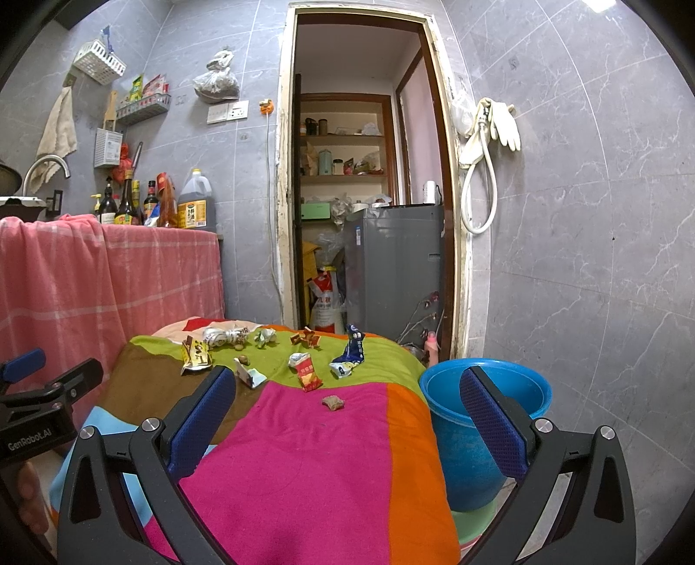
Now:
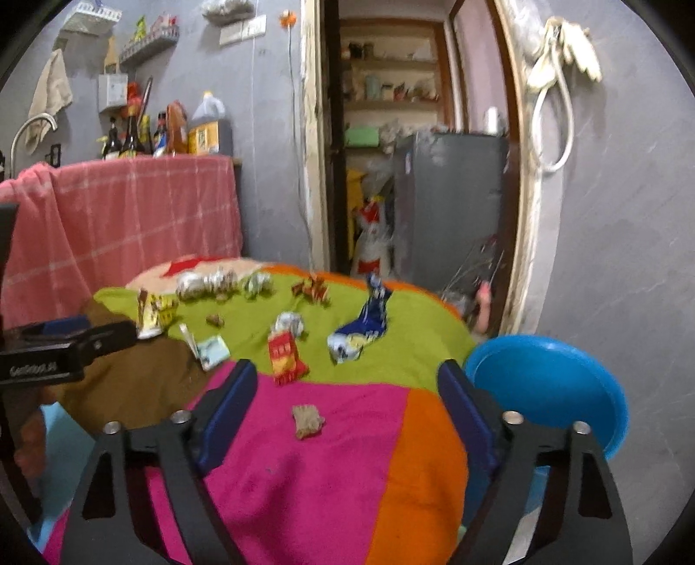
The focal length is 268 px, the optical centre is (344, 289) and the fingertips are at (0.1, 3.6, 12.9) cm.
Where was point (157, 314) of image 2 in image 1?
[201, 354]
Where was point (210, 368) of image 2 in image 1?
[257, 386]
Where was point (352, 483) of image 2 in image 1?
[369, 426]
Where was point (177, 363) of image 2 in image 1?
[231, 385]
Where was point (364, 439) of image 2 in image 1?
[369, 407]
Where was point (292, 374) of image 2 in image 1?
[314, 384]
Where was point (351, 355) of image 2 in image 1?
[346, 373]
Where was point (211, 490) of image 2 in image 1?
[293, 439]
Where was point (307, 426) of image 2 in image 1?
[336, 404]
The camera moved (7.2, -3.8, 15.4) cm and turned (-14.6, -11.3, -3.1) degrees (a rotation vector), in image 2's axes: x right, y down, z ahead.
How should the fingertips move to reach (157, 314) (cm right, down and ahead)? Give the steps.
Same point in image 1: (201, 354)
Lens distortion: too large to triangulate
Depth ~ 25.7 cm
Right of the camera ~ -21.9 cm
Down from the camera ~ 2.9 cm
From the fingertips = (right, down, depth) - fingertips = (-21.9, 2.9, 25.7) - (0.1, 3.6, 12.9) = (-22.0, -0.7, 12.8) cm
Between the fingers? no
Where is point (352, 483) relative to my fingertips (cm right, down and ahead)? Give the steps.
Same point in image 1: (369, 426)
Lens distortion: too large to triangulate
Depth ~ 13.4 cm
Right of the camera ~ 0.5 cm
Down from the camera ~ 12.0 cm
From the fingertips = (right, down, depth) - fingertips = (0.5, 12.0, 13.4) - (0.1, 3.6, 12.9) = (0.4, 8.4, 0.5) cm
Between the fingers? no
